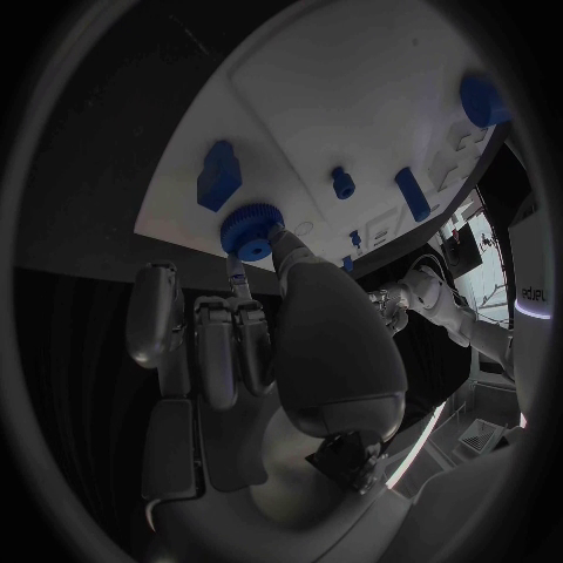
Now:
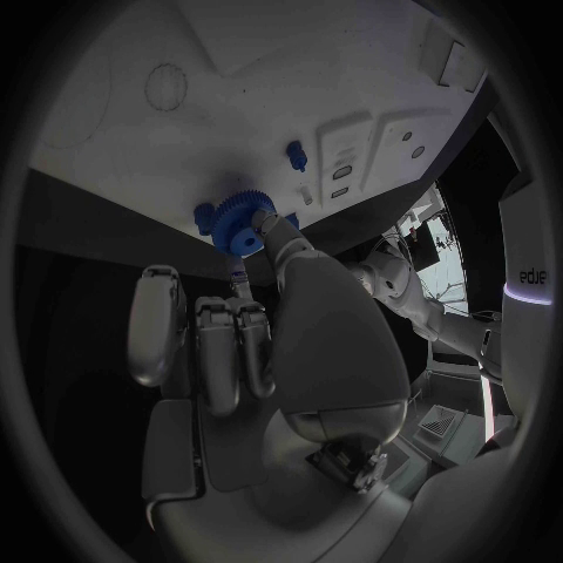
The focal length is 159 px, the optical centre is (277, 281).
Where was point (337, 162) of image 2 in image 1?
[378, 232]
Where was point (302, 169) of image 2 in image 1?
[359, 245]
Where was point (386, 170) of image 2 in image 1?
[412, 221]
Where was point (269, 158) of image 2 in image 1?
[340, 238]
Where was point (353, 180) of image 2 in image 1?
[389, 233]
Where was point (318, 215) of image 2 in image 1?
[366, 251]
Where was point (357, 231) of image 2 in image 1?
[397, 251]
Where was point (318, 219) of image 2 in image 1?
[366, 253]
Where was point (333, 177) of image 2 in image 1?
[376, 237]
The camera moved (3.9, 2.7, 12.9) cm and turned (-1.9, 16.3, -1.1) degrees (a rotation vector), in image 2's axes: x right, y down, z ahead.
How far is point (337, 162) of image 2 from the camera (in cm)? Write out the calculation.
Same point in image 1: (378, 232)
Lens distortion: too large to triangulate
Depth ≈ 14.2 cm
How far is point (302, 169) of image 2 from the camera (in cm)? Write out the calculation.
Same point in image 1: (359, 245)
Lens distortion: too large to triangulate
Depth ≈ 12.3 cm
